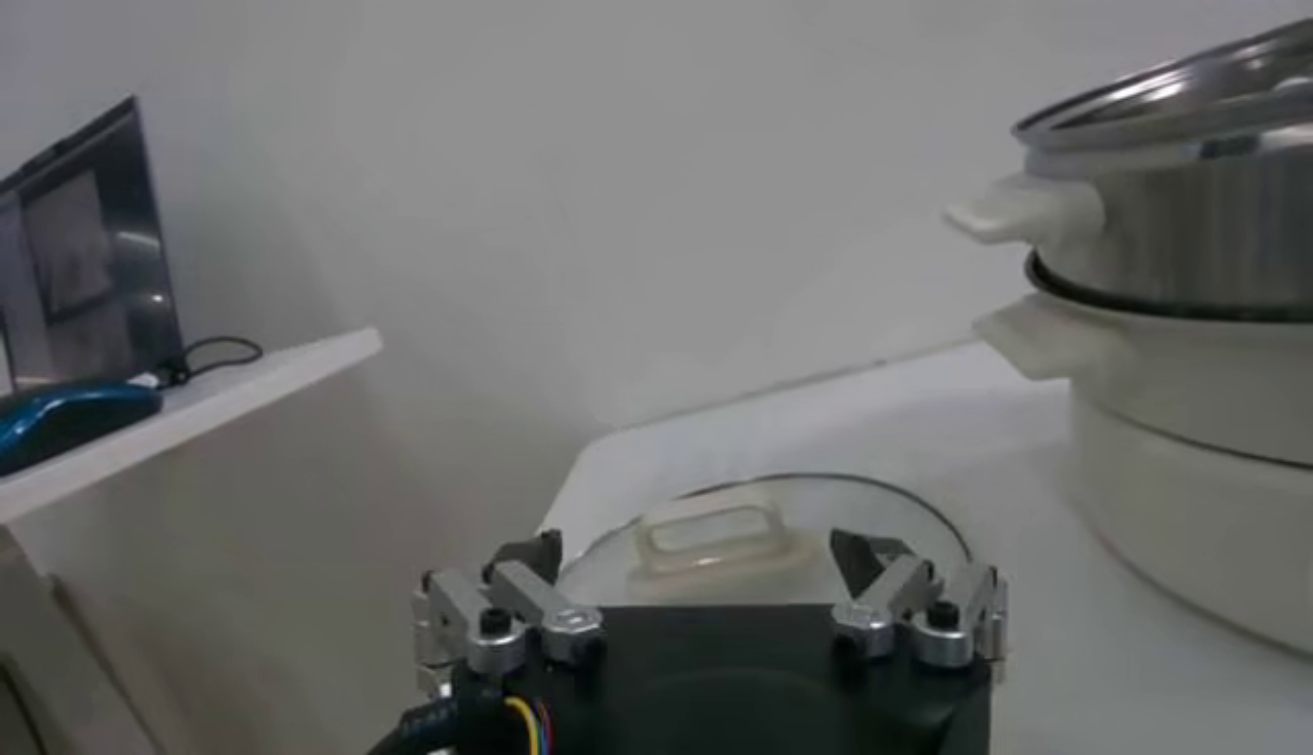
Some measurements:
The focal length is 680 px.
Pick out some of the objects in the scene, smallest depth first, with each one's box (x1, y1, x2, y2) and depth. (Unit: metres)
- white electric steamer pot: [946, 21, 1313, 652], 0.241 m
- blue computer mouse: [0, 382, 162, 476], 0.363 m
- glass pot lid: [1013, 21, 1313, 150], 0.378 m
- glass pot lid: [558, 474, 970, 605], 0.395 m

